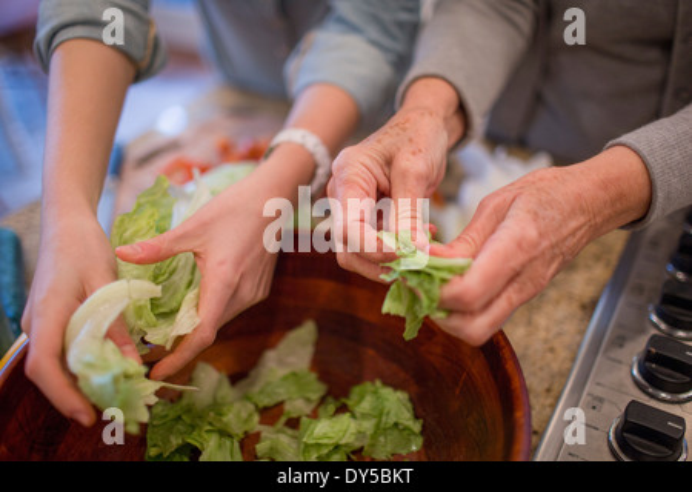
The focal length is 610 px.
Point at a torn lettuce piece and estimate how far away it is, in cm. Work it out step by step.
Position in the image: (176, 268)
Edges: (145, 351), (196, 174)
Apparent size = √((196 − 145)² + (351 − 174)²) = 184 px
Actual size ≈ 13.9 cm
Distance = focal length × actual size / apparent size = 610 × 13.9 / 184 = 46.1 cm
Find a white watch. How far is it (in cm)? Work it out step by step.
Position in the image: (311, 148)
Edges: (285, 129), (328, 179)
Apparent size = √((328 − 285)² + (179 − 129)²) = 66 px
Actual size ≈ 5.8 cm
Distance = focal length × actual size / apparent size = 610 × 5.8 / 66 = 53.6 cm
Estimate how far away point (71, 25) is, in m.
0.503
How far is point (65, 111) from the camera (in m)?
0.480
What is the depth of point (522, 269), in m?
0.372
